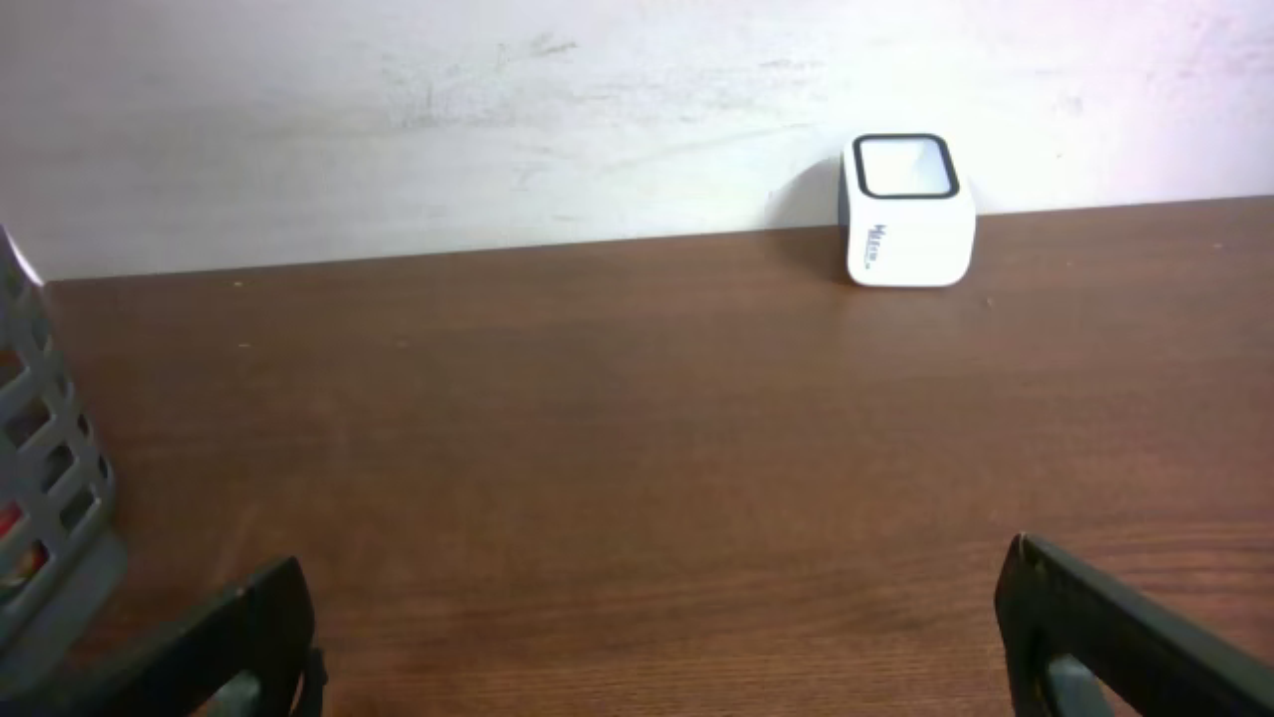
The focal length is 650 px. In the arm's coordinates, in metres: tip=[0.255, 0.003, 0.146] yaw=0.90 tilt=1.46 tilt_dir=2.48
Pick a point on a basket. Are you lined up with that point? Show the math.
Basket: at (48, 506)
Where the gripper would land if lowered straight down: below the image
Error right in the image ≈ -0.231 m
Error up in the image ≈ 0.112 m
Image right, in the arm's axes = (cos(yaw), sin(yaw)) = (cos(0.90), sin(0.90)) = (0.622, 0.783)
Image up, in the arm's axes = (-sin(yaw), cos(yaw)) = (-0.783, 0.622)
Move = error right · image right + error up · image up = -0.231 · (0.622, 0.783) + 0.112 · (-0.783, 0.622) = (-0.231, -0.111) m
Goal = tip + move = (0.255, 0.003) + (-0.231, -0.111) = (0.024, -0.108) m
Length of the move = √((-0.231)² + (-0.111)²) = 0.256 m
Lined up (within 0.02 m)? 0.256 ≥ 0.02, so no
